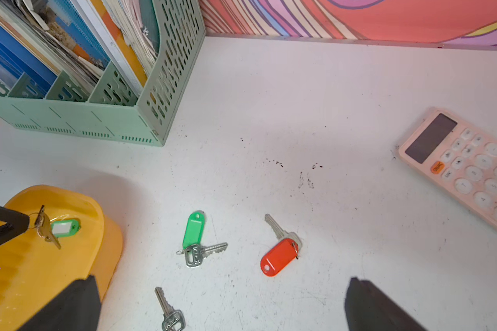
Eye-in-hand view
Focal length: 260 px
On which side, left or right, of the fingers is the silver key near [196, 251]? Format: JSON
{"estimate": "left"}
What's the forward offset of the green key near [196, 224] from the fingertips along the tool axis, in inches? Format: JSON
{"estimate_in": 7.8}
Please say if the green key near [196, 224] is on the left or right of the tool. Format: JSON
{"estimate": "left"}
How far is the pale pink calculator near [493, 179] from where the fingertips are, in inches? Format: JSON
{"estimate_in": 13.6}
Quick check: fingertips to the silver key near [196, 251], along the approach axis, how far, in inches? Format: JSON
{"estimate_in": 6.7}
